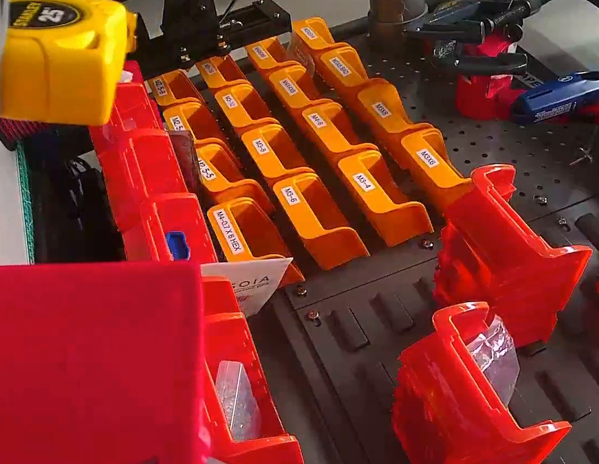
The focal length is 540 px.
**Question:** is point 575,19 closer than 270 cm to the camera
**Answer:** Yes.

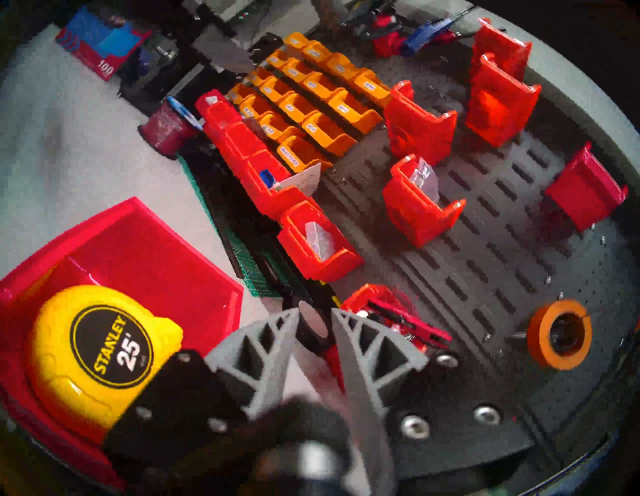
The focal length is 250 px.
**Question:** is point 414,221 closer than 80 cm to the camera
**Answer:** Yes.

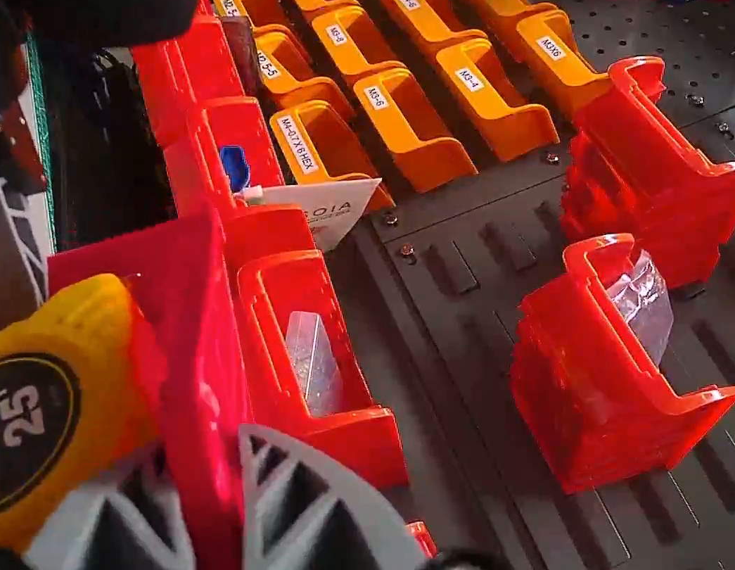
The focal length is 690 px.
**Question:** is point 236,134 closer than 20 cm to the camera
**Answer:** No.

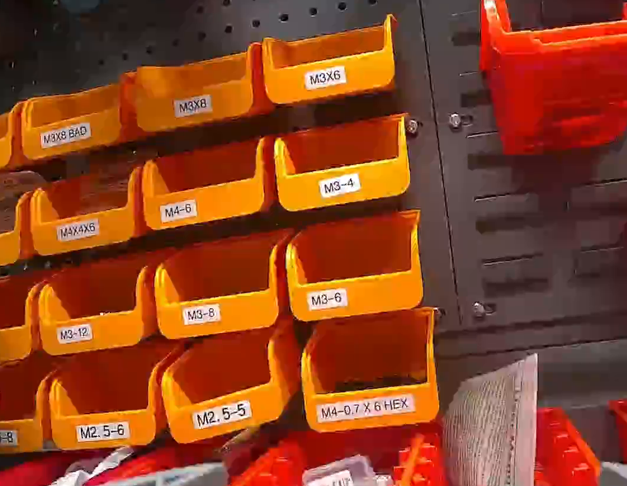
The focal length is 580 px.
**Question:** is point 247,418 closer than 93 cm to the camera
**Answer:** Yes.

